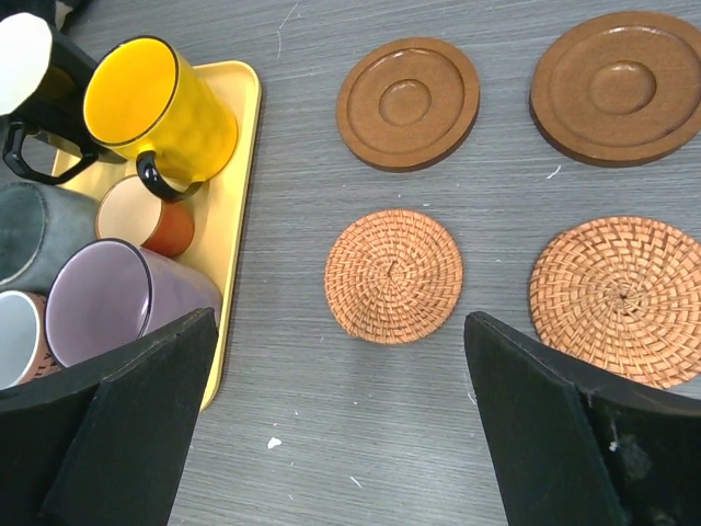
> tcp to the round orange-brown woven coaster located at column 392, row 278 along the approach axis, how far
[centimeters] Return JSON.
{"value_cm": 10.6}
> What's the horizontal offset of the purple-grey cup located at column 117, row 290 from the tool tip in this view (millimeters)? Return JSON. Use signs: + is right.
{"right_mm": -169}
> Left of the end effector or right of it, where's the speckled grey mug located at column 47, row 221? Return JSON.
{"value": "left"}
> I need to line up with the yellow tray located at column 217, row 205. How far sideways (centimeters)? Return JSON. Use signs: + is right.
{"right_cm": -10.6}
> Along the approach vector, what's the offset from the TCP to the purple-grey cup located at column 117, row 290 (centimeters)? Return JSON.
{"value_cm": 11.2}
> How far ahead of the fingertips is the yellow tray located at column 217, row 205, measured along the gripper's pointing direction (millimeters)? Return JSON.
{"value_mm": 192}
